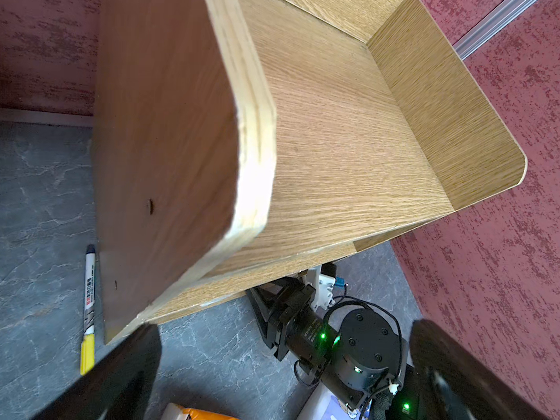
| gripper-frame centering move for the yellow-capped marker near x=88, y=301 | 0.249 m left, then 0.184 m down. |
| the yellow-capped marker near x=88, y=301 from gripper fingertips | 0.354 m. |
